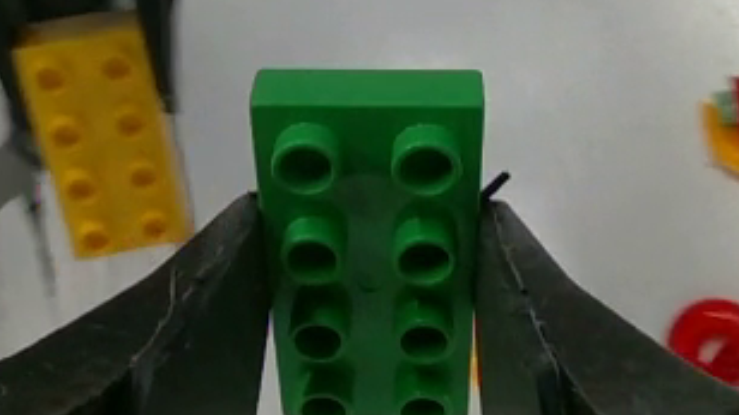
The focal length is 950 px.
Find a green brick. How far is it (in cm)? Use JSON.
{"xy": [368, 157], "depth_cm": 13.1}
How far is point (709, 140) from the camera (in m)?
0.45
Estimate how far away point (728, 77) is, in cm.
45.6
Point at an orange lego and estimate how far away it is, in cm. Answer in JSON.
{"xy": [85, 70], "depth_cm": 23.6}
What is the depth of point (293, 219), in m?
0.14
